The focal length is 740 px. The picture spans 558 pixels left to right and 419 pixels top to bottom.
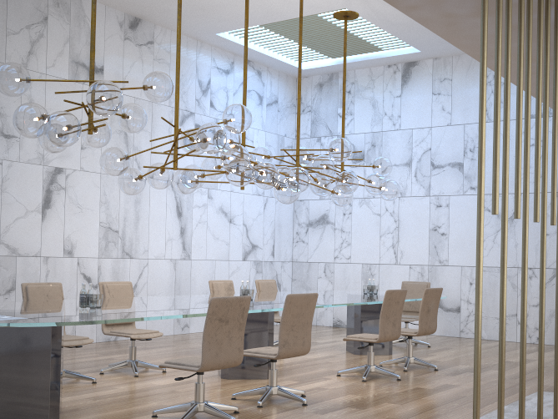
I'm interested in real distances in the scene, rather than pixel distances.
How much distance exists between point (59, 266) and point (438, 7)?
8.07m

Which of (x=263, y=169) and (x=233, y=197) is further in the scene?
(x=233, y=197)

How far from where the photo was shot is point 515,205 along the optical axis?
2751 millimetres

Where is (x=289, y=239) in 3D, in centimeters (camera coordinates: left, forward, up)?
(-22, 1495, -62)

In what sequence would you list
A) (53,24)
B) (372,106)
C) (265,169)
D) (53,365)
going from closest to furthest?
(53,365)
(265,169)
(53,24)
(372,106)

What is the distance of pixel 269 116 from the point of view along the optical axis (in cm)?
1449

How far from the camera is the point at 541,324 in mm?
2991

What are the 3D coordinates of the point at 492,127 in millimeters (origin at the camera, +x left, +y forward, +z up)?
(-3680, 12740, 1413)

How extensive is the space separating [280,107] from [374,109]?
1908 mm

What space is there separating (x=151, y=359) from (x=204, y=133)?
3.74m

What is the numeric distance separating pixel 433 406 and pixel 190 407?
223cm

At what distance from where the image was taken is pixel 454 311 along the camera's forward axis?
12896 millimetres

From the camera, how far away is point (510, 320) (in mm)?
12300

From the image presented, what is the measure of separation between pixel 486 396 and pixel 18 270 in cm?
623

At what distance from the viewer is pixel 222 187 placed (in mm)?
13292

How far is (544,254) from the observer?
3008 mm

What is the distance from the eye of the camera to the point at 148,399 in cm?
664

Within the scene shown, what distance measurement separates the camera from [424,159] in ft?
44.1

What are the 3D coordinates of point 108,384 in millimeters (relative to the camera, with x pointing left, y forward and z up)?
(1706, 7386, -1754)

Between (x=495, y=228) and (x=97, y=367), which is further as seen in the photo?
(x=495, y=228)

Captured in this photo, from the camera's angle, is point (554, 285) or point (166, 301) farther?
point (554, 285)

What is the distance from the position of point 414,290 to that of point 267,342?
435cm

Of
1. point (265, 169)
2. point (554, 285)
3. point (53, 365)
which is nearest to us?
point (53, 365)
